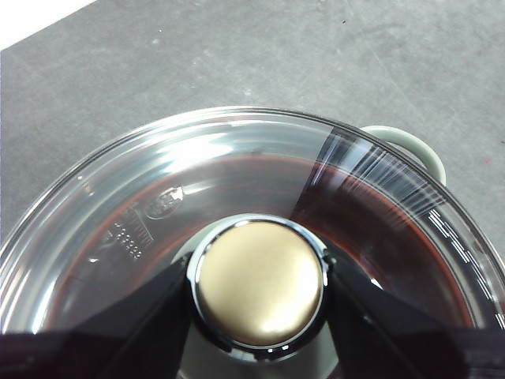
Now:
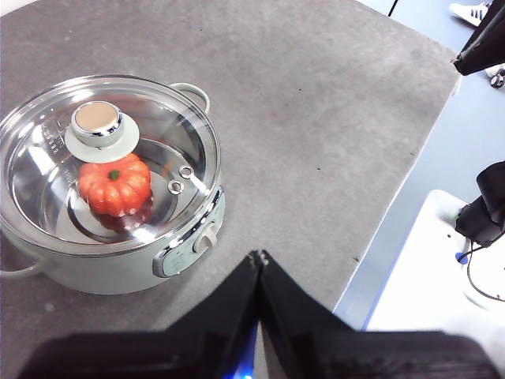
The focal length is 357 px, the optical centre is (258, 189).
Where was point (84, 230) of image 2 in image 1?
out of view
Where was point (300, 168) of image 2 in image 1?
out of view
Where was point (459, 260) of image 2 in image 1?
out of view
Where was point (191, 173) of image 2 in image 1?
hidden
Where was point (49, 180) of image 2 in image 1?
hidden
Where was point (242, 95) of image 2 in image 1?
[425, 127]
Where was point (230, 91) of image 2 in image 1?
[404, 119]
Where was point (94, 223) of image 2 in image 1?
out of view
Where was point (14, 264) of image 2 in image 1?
out of view
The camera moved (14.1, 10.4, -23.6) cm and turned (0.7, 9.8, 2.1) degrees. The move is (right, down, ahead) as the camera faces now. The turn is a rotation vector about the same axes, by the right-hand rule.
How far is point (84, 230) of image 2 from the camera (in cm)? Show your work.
Match in image 1: out of view, so can't triangulate
Depth by eye ≈ 42.8 cm
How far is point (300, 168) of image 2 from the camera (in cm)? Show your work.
Match in image 1: out of view, so can't triangulate
Depth by eye ≈ 59.2 cm
